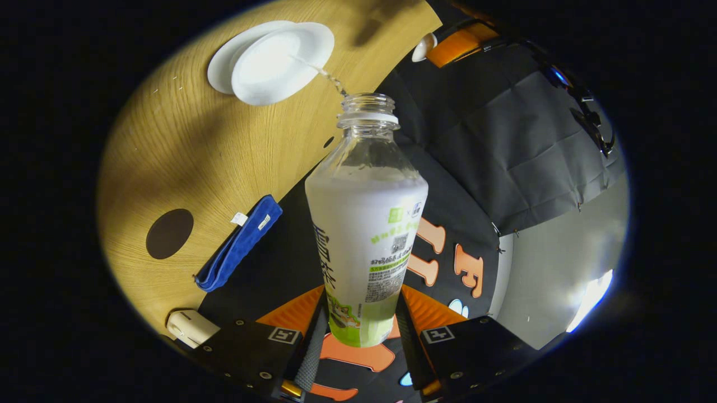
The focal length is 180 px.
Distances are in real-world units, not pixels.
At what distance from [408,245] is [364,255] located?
0.071 ft

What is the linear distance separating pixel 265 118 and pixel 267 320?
10.74 inches

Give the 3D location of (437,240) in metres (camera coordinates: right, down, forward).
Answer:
(0.325, 0.163, 0.689)

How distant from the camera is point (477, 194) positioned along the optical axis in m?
0.920

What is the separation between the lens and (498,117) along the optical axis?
0.632 m

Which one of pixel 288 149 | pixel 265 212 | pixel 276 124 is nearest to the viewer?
pixel 276 124

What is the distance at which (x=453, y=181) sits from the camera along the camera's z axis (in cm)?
89.8

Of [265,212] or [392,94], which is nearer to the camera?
[265,212]

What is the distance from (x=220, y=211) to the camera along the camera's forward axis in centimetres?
26.2

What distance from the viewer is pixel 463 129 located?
72.9cm

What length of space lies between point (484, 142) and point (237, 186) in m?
1.071

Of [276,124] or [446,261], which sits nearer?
[276,124]

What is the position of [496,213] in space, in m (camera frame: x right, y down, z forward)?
(0.953, 0.059, 0.989)

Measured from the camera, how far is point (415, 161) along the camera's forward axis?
794 millimetres

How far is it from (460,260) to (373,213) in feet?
2.856

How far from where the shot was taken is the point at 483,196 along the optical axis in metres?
0.917

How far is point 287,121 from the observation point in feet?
0.858

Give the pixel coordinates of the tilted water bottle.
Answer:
(367, 224)
